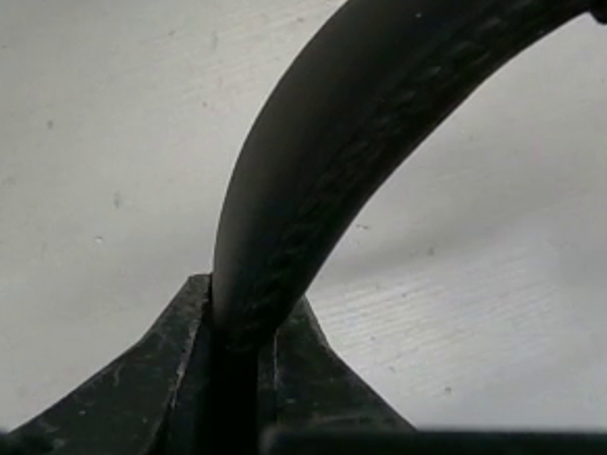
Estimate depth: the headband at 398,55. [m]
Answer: 0.093 m
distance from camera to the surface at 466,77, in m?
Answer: 0.091 m
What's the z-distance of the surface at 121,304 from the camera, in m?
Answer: 0.372 m
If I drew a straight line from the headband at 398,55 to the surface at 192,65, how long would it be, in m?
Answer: 0.282 m
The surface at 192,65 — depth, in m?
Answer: 0.363 m
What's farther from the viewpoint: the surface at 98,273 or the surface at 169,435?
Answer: the surface at 98,273
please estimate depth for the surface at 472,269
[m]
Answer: 0.383 m
